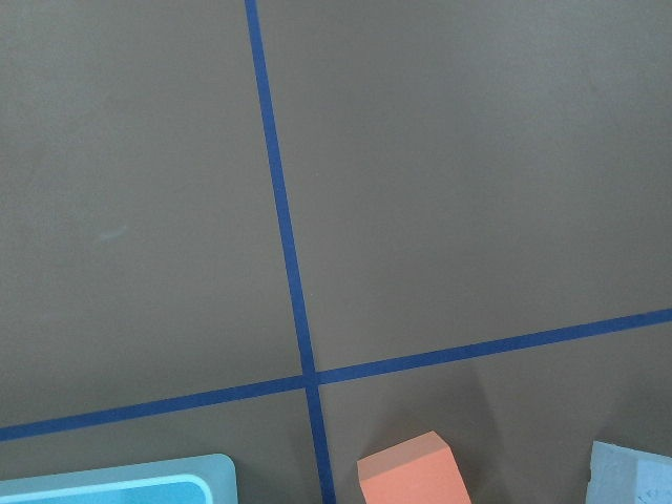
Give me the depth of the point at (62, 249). About 39.8 centimeters
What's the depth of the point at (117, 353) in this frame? About 38.5 centimeters
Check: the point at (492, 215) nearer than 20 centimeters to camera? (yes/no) No
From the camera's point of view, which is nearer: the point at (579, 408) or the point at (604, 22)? The point at (579, 408)
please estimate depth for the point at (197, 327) About 39.0 centimeters
